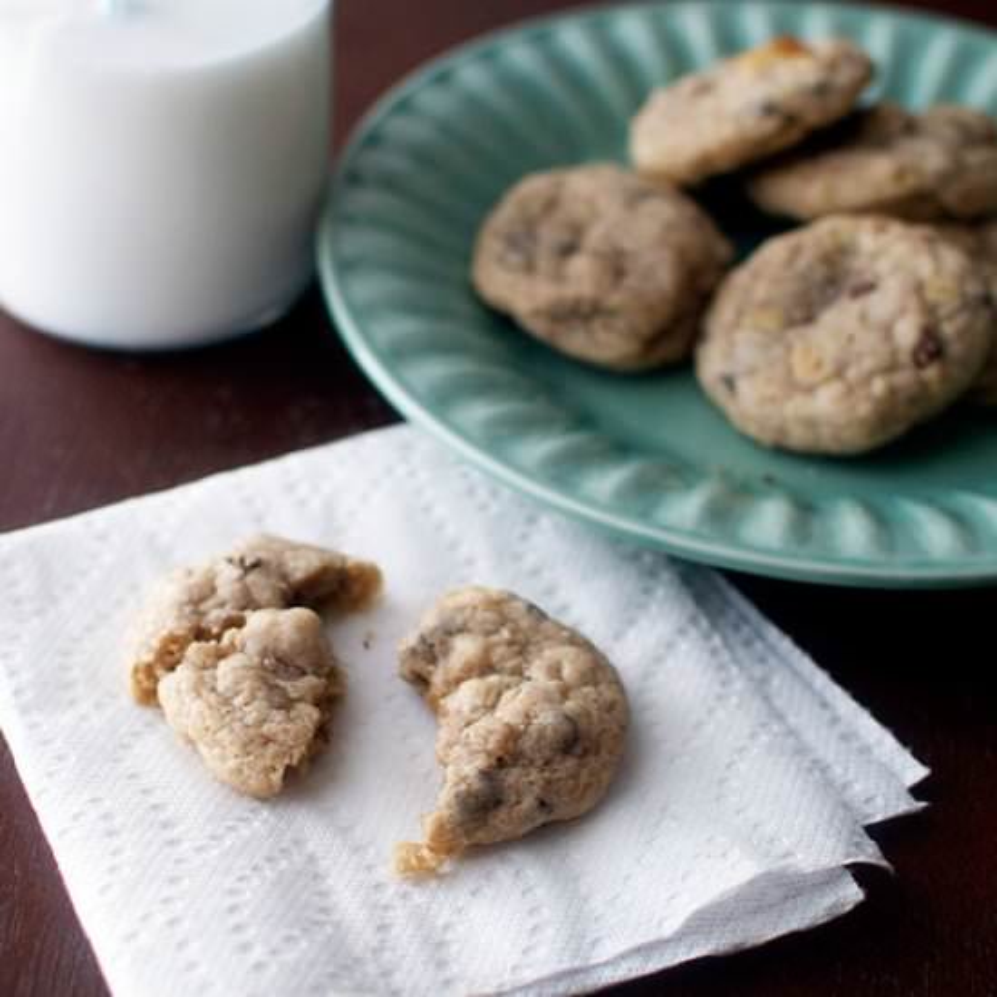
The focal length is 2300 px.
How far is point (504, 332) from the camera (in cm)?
62.2
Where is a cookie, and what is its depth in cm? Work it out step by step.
Location: (508, 722)
Endpoints: (501, 838), (519, 599)
Size in the image = √((519 − 501)² + (838 − 599)²) = 240 px
Actual size ≈ 5.0 cm
Depth = focal length × actual size / size in the image = 2300 × 5.0 / 240 = 47.9 cm
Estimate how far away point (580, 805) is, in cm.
47.4
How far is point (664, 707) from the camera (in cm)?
50.7
